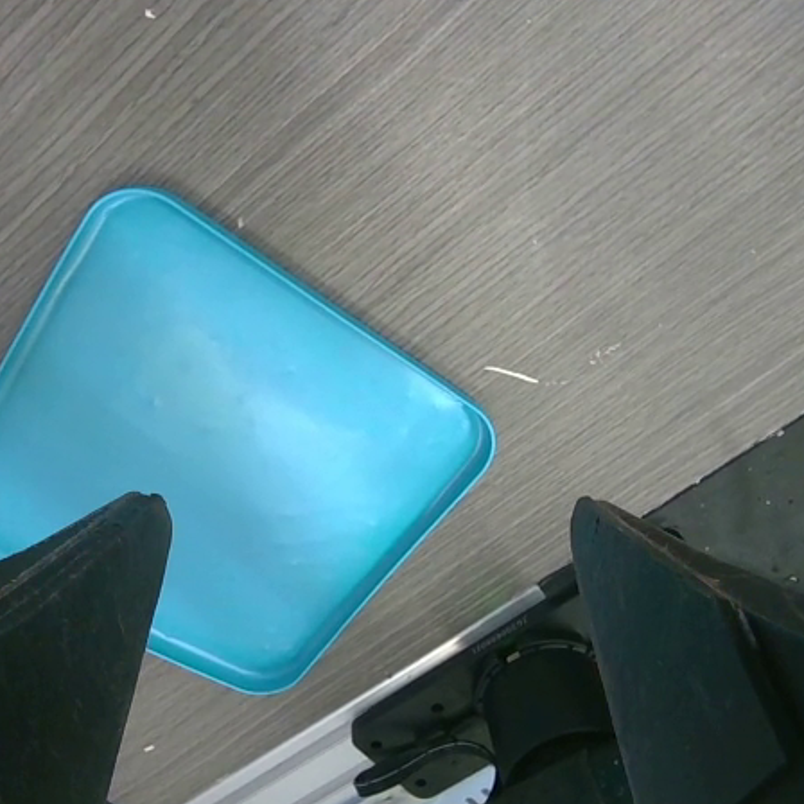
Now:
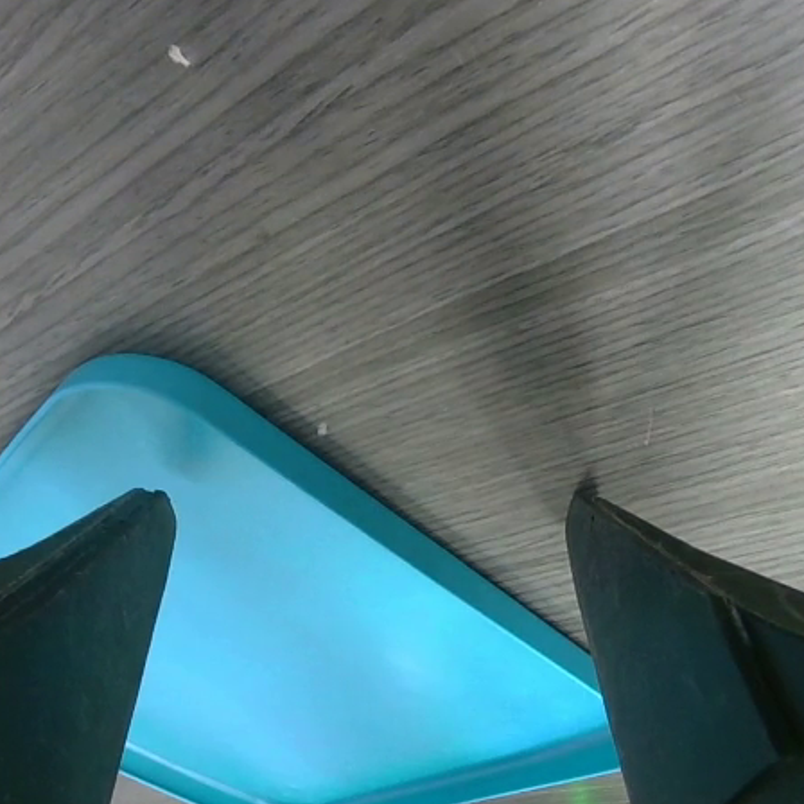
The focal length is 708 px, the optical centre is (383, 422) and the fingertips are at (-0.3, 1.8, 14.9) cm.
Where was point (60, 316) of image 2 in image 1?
[88, 175]
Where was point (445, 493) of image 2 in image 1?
[316, 255]
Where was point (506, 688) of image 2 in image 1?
[402, 422]
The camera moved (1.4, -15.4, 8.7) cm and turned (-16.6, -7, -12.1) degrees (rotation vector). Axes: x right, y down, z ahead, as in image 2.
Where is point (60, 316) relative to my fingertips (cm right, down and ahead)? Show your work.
Same point in image 1: (88, 175)
Lens distortion: small
Corrected for the turn = (88, 175) rotated by (16.6, 7, 12.1) degrees = (232, -130)
Parallax in y = -130 − 316 = -446 px
Pixels from centre = -130 − 422 = -552 px
Depth = (focal length × move down − pixels from centre × move ahead) / parallax = (708 × (-15.4) − (-552) × 8.7) / (-446) = (-10903.2 − (-4802.4)) / (-446) = -6100.8 / (-446) = 13.7 cm
Right of the camera = (x − centre x) × depth / focal length = (60 − 383) × 13.7 / 708 = -6.3 cm
Down from the camera = (y − centre y) × depth / focal length = (316 − 422) × 13.7 / 708 = -2.1 cm
From the fingertips = (right, down, depth) − fingertips = (-6.3, -2.1, 13.7) − (-0.3, 1.8, 14.9) = (-6.0, -3.9, -1.2) cm
Between the fingers? no
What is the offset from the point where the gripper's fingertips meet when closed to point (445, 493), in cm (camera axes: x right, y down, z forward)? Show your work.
Same point in image 1: (316, 255)
Lens distortion: small
Corrected for the turn = (316, 255) rotated by (16.6, 7, 12.1) degrees = (464, 15)
Parallax in y = 15 − 493 = -478 px
Pixels from centre = 15 − 422 = -407 px
Depth = (focal length × move down − pixels from centre × move ahead) / parallax = (708 × (-15.4) − (-407) × 8.7) / (-478) = (-10903.2 − (-3540.9)) / (-478) = -7362.3 / (-478) = 15.4 cm
Right of the camera = (x − centre x) × depth / focal length = (445 − 383) × 15.4 / 708 = 1.3 cm
Down from the camera = (y − centre y) × depth / focal length = (493 − 422) × 15.4 / 708 = 1.5 cm
From the fingertips = (right, down, depth) − fingertips = (1.3, 1.5, 15.4) − (-0.3, 1.8, 14.9) = (1.6, -0.3, 0.5) cm
Between the fingers? yes
